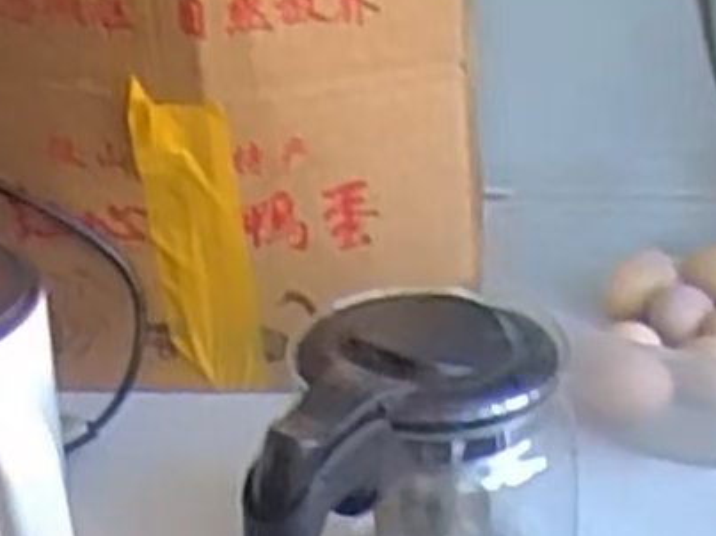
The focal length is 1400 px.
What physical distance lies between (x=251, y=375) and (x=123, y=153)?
15.3cm

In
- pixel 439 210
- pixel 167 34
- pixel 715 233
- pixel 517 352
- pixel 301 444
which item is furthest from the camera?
pixel 715 233

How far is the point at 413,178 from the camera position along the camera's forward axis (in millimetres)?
718

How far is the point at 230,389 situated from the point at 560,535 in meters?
0.23

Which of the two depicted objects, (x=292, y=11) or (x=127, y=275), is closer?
(x=292, y=11)

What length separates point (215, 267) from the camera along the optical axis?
735 millimetres

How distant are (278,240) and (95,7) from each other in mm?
148

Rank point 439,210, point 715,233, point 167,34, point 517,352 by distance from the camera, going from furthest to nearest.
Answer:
point 715,233 → point 439,210 → point 167,34 → point 517,352

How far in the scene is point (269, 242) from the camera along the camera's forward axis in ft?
2.38

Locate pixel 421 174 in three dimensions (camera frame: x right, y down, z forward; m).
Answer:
(0.033, -0.048, 0.717)

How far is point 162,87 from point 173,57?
19mm

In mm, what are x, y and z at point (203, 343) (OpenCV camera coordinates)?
(-85, 42, 774)

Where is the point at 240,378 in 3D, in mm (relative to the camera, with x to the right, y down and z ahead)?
(-66, 63, 791)

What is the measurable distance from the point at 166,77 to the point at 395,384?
0.716 ft

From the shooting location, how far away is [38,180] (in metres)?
0.73

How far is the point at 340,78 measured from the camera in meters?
0.69

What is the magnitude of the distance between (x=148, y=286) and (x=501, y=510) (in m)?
0.23

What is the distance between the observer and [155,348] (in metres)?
0.78

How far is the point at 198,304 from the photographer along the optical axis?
0.75 metres

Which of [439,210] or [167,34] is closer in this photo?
[167,34]

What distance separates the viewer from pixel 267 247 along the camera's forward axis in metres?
0.73

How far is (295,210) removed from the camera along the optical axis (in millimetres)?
718
